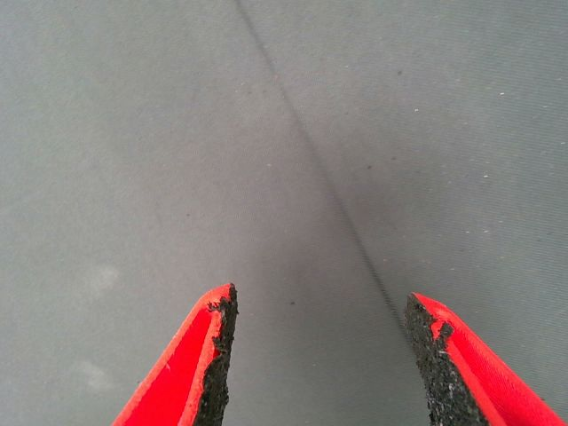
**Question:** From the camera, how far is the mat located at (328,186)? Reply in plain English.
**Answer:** The distance from the camera to the mat located at (328,186) comes out to 16.4 centimetres.

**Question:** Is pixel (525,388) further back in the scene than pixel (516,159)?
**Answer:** Nope

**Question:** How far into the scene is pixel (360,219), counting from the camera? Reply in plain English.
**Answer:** The distance from the camera to pixel (360,219) is 16.5 centimetres.

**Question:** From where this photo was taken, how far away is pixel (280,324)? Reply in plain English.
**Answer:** In this image, the depth of pixel (280,324) is roughly 17.9 centimetres.

